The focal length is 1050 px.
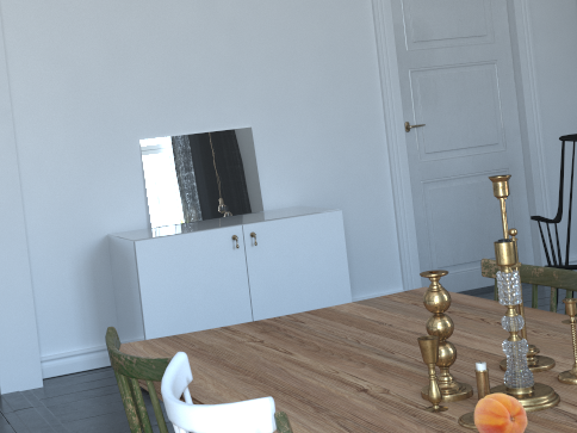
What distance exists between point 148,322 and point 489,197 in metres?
2.66

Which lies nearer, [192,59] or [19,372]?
[19,372]

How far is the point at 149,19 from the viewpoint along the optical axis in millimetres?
5931

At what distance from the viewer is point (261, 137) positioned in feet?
20.5

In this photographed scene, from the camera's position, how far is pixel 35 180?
5.70m

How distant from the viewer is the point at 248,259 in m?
5.65

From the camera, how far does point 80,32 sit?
576cm

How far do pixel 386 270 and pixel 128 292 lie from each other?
5.87ft

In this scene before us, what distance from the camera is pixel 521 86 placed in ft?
23.0

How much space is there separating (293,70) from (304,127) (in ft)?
1.13

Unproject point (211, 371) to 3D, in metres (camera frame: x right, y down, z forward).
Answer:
(-0.18, 0.36, 2.51)

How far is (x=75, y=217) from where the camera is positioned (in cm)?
581

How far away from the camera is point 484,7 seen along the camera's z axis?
6.94 metres

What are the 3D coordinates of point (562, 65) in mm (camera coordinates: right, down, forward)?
(1835, -1023, 7146)

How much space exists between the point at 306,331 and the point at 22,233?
3001mm

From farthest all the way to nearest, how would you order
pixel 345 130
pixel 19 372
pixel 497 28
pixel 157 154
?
1. pixel 497 28
2. pixel 345 130
3. pixel 157 154
4. pixel 19 372

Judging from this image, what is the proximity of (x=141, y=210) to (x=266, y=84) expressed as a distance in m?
1.08

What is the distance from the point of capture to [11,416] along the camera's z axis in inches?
198

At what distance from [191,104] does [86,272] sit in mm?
1138

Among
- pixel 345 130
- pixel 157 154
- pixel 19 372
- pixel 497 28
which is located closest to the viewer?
pixel 19 372

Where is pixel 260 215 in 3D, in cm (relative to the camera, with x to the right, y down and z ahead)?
(-26, -1, 954)

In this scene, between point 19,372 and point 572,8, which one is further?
point 572,8

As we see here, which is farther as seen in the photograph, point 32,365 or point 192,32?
point 192,32
